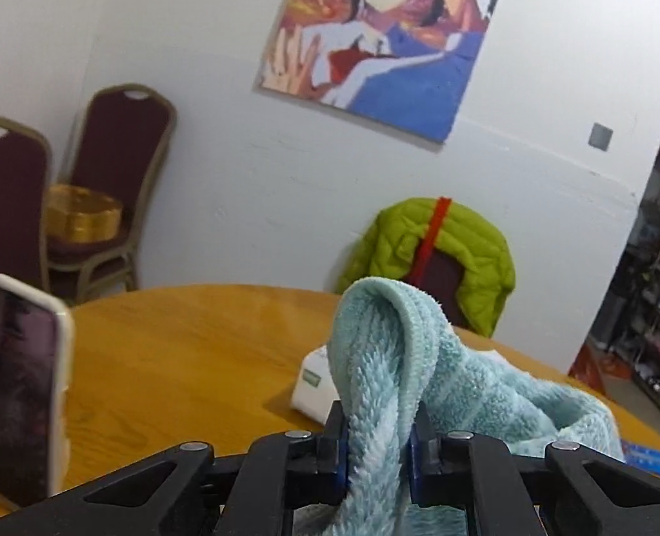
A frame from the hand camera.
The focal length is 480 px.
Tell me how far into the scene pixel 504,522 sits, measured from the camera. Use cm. 5.9
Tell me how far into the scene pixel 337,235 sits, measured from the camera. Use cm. 171.9
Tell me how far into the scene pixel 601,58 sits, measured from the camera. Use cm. 147.0
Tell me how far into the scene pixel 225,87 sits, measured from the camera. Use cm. 161.0
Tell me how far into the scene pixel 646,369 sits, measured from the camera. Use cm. 282.8
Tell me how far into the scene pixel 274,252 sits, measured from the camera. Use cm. 175.5
